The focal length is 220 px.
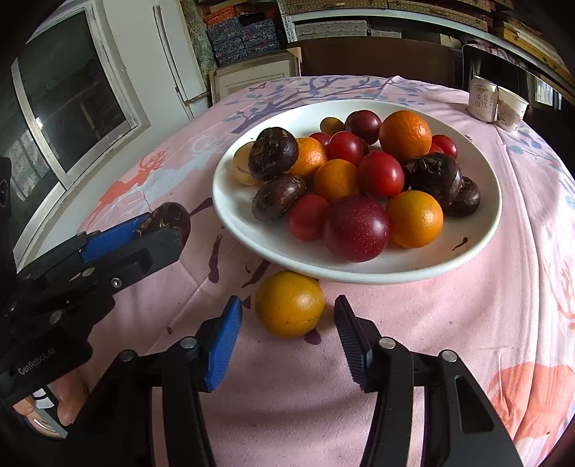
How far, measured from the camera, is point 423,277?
0.092m

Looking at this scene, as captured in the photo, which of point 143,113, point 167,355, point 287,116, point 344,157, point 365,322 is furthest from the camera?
point 143,113

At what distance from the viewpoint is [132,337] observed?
0.134 m

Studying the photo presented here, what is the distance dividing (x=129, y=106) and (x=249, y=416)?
1.517m

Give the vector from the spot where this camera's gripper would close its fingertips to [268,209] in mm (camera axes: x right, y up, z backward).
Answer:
(-15, 59, -14)

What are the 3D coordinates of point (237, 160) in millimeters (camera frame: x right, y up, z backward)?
(-44, 72, -175)

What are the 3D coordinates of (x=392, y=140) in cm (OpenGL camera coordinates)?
(7.7, 7.8, -14.0)

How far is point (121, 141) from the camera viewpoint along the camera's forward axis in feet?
2.957

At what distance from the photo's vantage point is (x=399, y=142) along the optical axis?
0.136m

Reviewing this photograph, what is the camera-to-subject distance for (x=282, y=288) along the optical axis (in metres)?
0.106

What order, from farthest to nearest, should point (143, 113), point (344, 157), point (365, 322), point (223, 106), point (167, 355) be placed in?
point (143, 113), point (223, 106), point (344, 157), point (365, 322), point (167, 355)

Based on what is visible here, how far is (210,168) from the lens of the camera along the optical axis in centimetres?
26.6

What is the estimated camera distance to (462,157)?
0.516ft

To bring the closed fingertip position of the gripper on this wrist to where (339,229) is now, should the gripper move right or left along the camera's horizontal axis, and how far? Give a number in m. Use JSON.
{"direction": "right", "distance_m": 0.025}

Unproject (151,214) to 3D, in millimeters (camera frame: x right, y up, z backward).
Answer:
(-80, 17, -109)

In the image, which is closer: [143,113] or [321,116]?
[321,116]

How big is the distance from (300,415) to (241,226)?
0.399ft

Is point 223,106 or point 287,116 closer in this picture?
point 287,116

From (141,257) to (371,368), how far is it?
0.347ft

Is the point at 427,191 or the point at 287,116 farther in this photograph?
the point at 287,116

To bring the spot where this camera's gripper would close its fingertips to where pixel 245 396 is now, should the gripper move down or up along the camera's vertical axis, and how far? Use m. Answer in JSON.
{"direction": "down", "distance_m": 0.048}

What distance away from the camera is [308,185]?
0.162 metres

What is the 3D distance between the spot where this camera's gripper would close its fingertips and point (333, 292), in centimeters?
2.8

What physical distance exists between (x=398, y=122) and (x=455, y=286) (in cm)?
12.4

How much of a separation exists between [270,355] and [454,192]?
0.157 m

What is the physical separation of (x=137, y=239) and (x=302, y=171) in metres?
0.122

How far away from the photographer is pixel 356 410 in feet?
0.282
